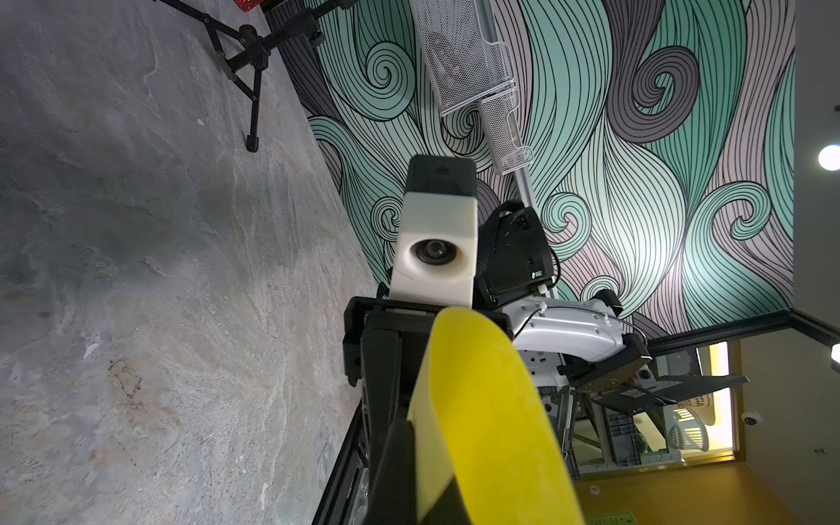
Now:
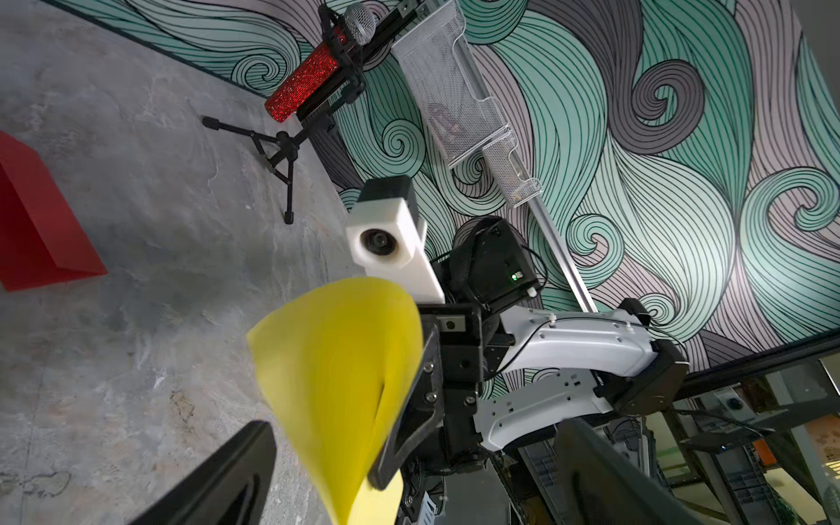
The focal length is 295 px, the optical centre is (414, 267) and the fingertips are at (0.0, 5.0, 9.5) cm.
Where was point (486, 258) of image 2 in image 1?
[508, 251]
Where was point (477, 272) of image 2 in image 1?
[496, 263]
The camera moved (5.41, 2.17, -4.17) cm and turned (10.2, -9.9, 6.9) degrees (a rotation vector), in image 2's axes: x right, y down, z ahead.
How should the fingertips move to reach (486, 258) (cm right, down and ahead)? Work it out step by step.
Same point in image 1: (508, 251)
Lens distortion: small
Corrected for the turn = (508, 251) rotated by (-10.2, 9.9, -6.9) degrees = (569, 289)
Parallax in x = 569 − 486 = 83 px
Pixels from centre = 569 − 414 = 155 px
Depth = (focal length × move right − pixels from centre × move ahead) ÷ parallax = (295 × 5.41 − 155 × (-4.17)) ÷ 83 = (1595.95 − (-646.35)) ÷ 83 = 2242.3 ÷ 83 = 27.0 cm
Right of the camera = (x − centre x) × depth ÷ focal length = (486 − 414) × 27.0 ÷ 295 = 6.6 cm
Down from the camera = (y − centre y) × depth ÷ focal length = (258 − 267) × 27.0 ÷ 295 = -0.8 cm
From the fingertips = (right, down, depth) − fingertips = (6.6, -0.8, 27.0) − (0.0, 5.0, 9.5) = (6.6, -5.8, 17.5) cm
Between the fingers? no
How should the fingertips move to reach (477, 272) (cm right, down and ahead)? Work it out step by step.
Same point in image 1: (496, 263)
Lens distortion: small
Corrected for the turn = (496, 263) rotated by (-10.2, 9.9, -6.9) degrees = (558, 304)
Parallax in x = 558 − 477 = 81 px
Pixels from centre = 558 − 414 = 144 px
Depth = (focal length × move right − pixels from centre × move ahead) ÷ parallax = (295 × 5.41 − 144 × (-4.17)) ÷ 81 = (1595.95 − (-600.48)) ÷ 81 = 2196.43 ÷ 81 = 27.1 cm
Right of the camera = (x − centre x) × depth ÷ focal length = (477 − 414) × 27.1 ÷ 295 = 5.8 cm
Down from the camera = (y − centre y) × depth ÷ focal length = (272 − 267) × 27.1 ÷ 295 = 0.5 cm
From the fingertips = (right, down, depth) − fingertips = (5.8, 0.5, 27.1) − (0.0, 5.0, 9.5) = (5.8, -4.5, 17.6) cm
Between the fingers? no
